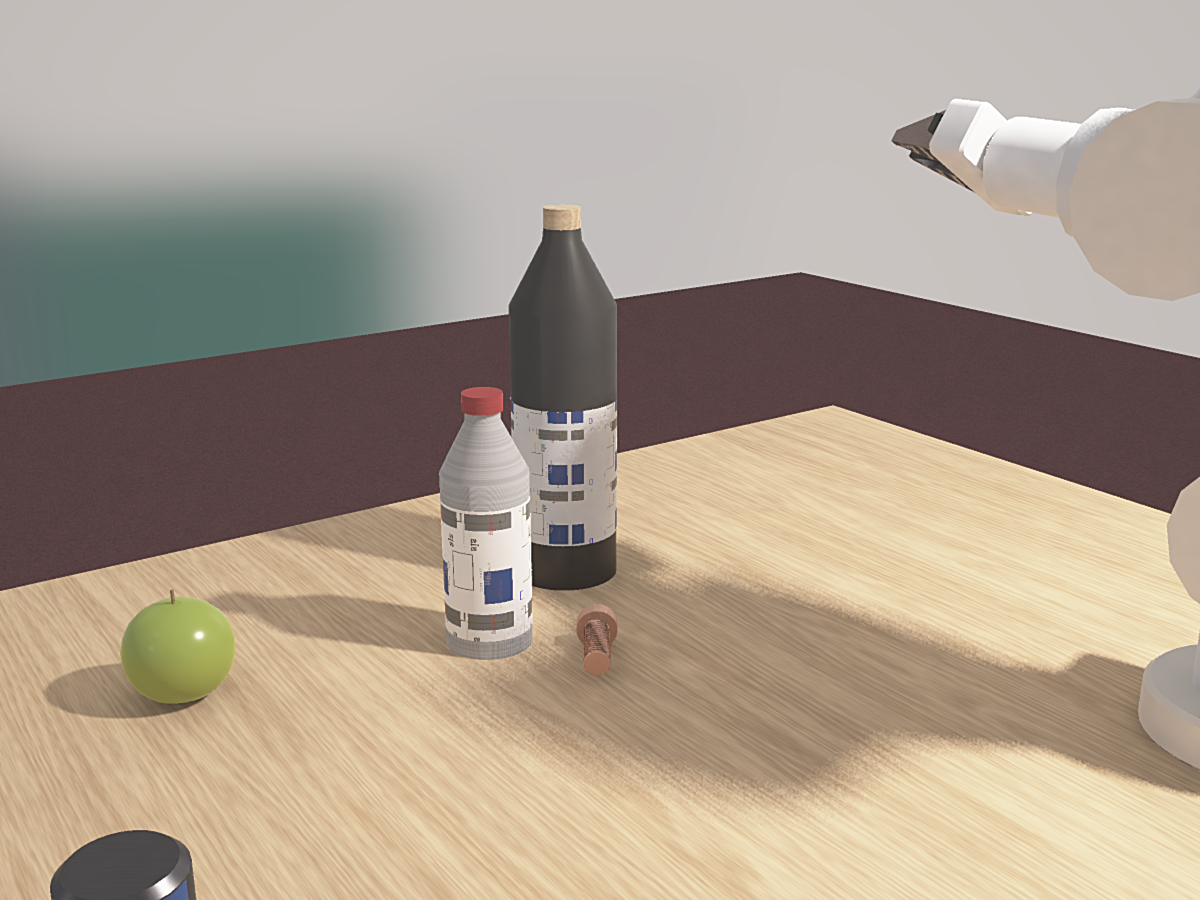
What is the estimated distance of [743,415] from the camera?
14.621 ft

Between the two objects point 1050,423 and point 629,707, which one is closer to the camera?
point 629,707

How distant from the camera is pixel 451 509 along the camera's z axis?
93.6 centimetres

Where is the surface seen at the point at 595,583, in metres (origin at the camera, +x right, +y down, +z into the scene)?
(-0.004, 0.112, 1.089)

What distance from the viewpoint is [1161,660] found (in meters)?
0.886

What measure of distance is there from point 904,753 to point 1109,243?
343mm

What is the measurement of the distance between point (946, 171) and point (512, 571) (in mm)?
420

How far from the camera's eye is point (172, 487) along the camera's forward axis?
3777mm

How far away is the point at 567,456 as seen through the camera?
1.045m

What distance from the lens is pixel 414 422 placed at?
4.387 meters

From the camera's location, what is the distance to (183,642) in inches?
34.28

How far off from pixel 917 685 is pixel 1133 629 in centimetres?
20.9

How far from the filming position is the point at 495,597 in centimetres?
94.9

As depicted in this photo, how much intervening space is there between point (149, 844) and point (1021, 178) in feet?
2.067

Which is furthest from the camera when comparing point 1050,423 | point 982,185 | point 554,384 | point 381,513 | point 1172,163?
point 1050,423

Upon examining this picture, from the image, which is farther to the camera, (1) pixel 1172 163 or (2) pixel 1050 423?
(2) pixel 1050 423

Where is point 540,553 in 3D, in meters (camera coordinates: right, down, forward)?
(-0.049, 0.086, 1.076)
